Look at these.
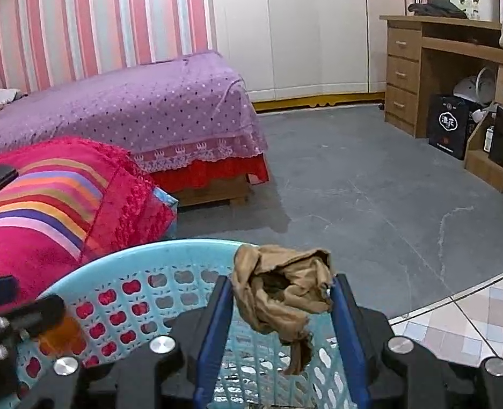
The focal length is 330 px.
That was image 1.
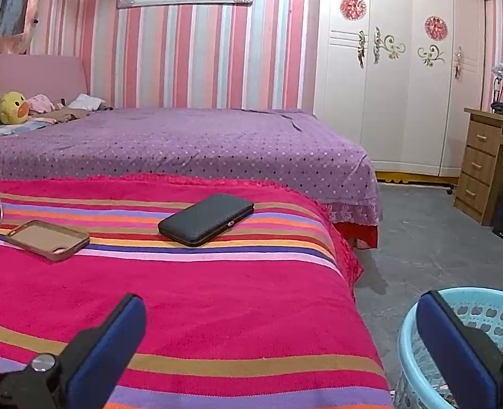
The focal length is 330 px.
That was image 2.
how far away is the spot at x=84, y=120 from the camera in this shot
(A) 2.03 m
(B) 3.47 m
A
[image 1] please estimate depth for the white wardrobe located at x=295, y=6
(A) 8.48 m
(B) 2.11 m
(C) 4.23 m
B
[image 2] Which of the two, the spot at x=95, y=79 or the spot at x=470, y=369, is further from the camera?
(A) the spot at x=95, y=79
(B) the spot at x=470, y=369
A
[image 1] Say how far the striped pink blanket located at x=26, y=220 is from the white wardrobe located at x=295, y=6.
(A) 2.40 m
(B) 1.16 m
A
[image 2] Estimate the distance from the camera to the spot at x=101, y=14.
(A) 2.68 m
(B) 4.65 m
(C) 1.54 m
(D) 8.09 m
A
